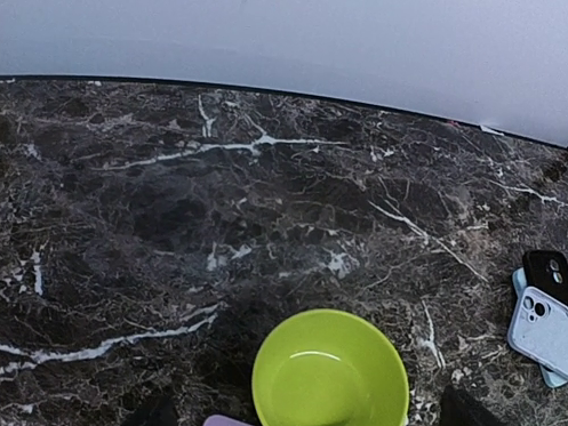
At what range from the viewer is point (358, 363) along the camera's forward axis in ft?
0.946

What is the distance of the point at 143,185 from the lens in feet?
1.151

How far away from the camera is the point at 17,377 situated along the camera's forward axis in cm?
22.2

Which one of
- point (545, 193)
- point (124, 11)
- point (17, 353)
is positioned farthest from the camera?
point (545, 193)

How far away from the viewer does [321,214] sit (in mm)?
394

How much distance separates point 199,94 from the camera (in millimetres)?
446

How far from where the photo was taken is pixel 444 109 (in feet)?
1.974

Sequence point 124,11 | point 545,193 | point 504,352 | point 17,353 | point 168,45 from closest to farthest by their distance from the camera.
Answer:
point 17,353 → point 504,352 → point 124,11 → point 168,45 → point 545,193

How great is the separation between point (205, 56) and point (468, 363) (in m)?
0.455

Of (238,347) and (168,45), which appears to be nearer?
(238,347)

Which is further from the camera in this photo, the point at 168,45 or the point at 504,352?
the point at 168,45

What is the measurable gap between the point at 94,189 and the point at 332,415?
28.0 centimetres

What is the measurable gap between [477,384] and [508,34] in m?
0.493

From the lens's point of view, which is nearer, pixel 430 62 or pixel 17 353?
pixel 17 353

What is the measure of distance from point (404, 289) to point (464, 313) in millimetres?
77

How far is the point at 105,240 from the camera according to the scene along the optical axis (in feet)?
1.008

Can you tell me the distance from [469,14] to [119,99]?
46.8 centimetres

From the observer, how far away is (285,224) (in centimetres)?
37.3

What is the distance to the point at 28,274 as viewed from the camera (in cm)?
26.7

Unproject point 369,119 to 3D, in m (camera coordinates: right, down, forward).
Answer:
(0.117, -0.128, 0.519)

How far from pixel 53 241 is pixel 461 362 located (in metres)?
0.387

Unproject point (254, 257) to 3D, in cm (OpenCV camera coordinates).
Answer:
(-2.6, 3.9, 34.3)

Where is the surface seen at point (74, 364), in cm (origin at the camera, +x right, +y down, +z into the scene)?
(-15.2, 11.0, 24.3)
